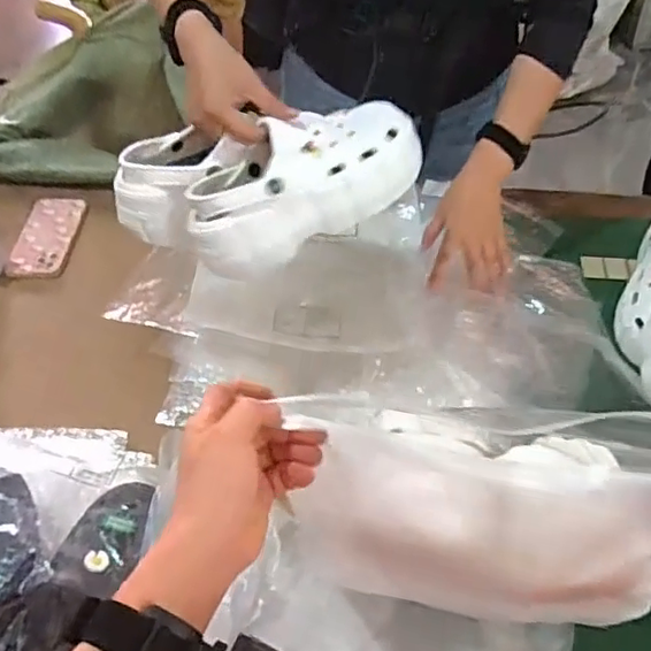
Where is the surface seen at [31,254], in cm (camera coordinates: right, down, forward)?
(-42.6, -10.3, 100.5)

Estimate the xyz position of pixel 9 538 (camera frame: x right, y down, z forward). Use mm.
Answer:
(-269, 182, 591)

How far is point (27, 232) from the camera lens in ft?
3.38

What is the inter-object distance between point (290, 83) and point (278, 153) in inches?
16.79

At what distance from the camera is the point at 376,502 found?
0.45 metres

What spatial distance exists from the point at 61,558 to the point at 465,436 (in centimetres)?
37.3

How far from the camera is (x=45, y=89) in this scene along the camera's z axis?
1.20m

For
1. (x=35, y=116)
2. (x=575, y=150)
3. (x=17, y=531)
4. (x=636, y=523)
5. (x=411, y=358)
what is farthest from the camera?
(x=575, y=150)

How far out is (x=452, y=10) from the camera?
2.894 feet

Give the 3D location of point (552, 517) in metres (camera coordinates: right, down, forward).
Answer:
(0.139, 0.117, 0.423)

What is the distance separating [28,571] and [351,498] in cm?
30.4

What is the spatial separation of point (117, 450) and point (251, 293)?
0.24m

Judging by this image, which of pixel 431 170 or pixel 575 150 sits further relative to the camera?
pixel 575 150

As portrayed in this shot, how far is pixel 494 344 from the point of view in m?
0.80

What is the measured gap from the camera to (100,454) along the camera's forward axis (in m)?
0.78

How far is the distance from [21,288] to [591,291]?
0.79 metres

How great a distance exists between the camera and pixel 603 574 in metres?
0.42

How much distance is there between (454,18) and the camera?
89.1cm

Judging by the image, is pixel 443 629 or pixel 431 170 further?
pixel 431 170

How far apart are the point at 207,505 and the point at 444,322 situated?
0.51 m

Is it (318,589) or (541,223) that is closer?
(318,589)

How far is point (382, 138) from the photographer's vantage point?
0.69m

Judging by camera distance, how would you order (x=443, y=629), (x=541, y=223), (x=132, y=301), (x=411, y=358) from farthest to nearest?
(x=541, y=223) → (x=132, y=301) → (x=411, y=358) → (x=443, y=629)
